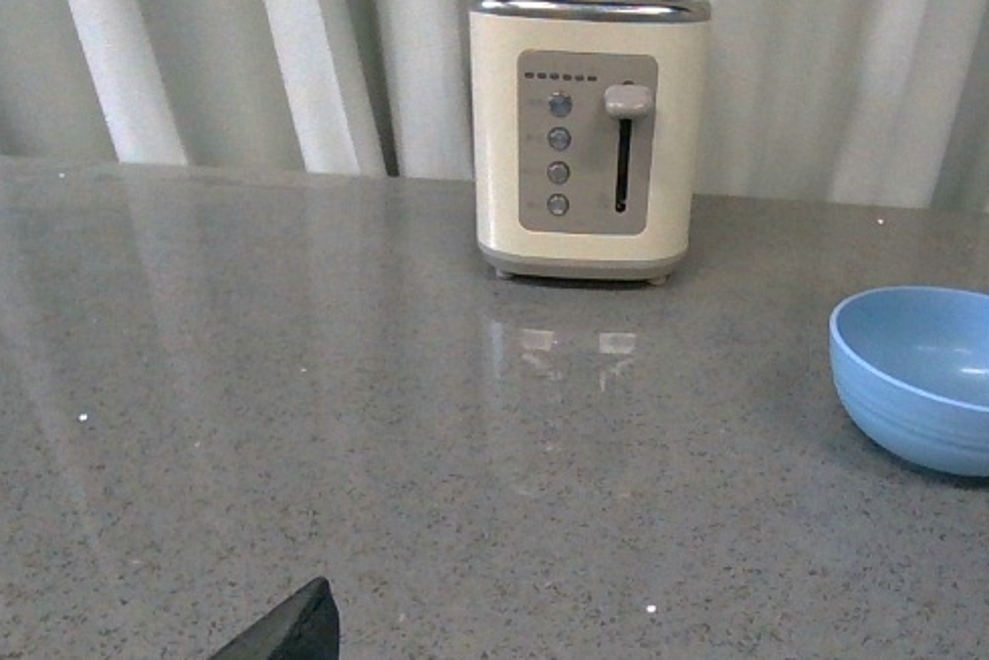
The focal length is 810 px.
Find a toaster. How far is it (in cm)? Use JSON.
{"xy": [588, 63], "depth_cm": 49.5}
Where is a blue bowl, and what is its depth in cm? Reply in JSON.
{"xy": [969, 382], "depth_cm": 45.1}
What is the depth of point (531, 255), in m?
0.566
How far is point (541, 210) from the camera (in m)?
0.548
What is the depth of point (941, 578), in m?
0.333
